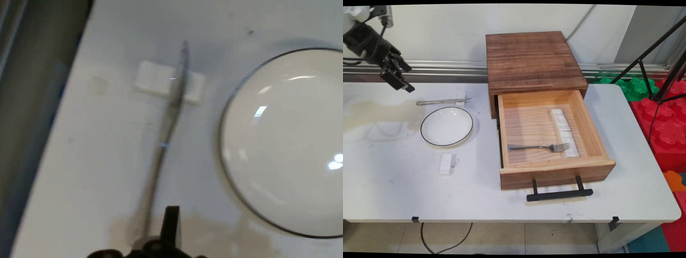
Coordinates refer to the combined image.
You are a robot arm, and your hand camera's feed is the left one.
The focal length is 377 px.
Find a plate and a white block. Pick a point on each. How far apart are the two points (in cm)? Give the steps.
Plate: pixel (305, 138), depth ≈ 39.2 cm
White block: pixel (157, 80), depth ≈ 41.0 cm
Offset in the image plane ≈ 16.7 cm
Depth offset = 41.0 − 39.2 = 1.8 cm
Distance = √(offset in the image plane² + depth offset²) = √(16.7² + 1.8²) = 16.8 cm
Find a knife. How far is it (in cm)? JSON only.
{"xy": [164, 134], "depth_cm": 41.7}
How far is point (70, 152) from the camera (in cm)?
43.0
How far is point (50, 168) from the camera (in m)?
0.431
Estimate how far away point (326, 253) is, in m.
0.379
